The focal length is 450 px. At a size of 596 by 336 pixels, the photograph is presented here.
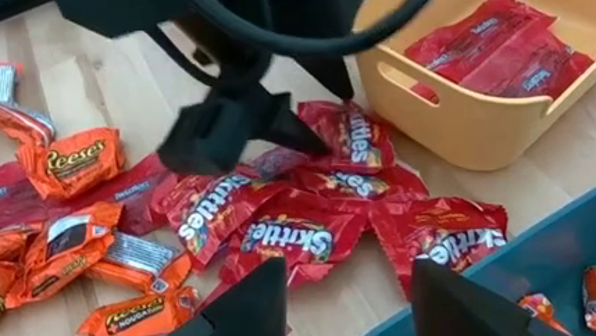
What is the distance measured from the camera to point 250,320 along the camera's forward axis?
7.0 centimetres

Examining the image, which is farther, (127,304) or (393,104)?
(393,104)

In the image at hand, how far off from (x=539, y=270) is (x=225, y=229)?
169 mm

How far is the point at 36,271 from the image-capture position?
0.270 m

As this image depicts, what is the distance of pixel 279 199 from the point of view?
283 mm

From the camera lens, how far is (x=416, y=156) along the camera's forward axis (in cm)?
30.6

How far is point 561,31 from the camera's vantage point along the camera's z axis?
35.1 cm

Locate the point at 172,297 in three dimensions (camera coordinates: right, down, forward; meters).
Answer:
(-0.071, 0.074, 0.255)

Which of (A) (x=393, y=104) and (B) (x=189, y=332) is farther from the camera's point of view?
(A) (x=393, y=104)

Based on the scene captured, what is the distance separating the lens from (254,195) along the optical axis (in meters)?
0.276

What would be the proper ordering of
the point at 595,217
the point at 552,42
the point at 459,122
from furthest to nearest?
the point at 552,42, the point at 459,122, the point at 595,217

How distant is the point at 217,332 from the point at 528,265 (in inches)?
6.82

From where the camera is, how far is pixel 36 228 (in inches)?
11.89

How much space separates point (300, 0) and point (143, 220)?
17.9cm

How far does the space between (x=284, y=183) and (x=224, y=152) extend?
7.2 cm

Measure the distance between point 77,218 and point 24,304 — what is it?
0.213 feet

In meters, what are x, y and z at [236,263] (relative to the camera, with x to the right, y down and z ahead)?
(-0.036, 0.056, 0.266)

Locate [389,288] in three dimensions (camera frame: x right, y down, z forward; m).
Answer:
(0.052, 0.068, 0.252)

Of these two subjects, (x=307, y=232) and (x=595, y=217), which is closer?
(x=595, y=217)

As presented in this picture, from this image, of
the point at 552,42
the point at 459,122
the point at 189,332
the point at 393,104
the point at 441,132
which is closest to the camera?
the point at 189,332

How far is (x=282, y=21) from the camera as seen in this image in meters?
0.221

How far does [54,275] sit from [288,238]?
0.463 feet

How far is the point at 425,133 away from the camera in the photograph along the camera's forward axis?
0.290 meters
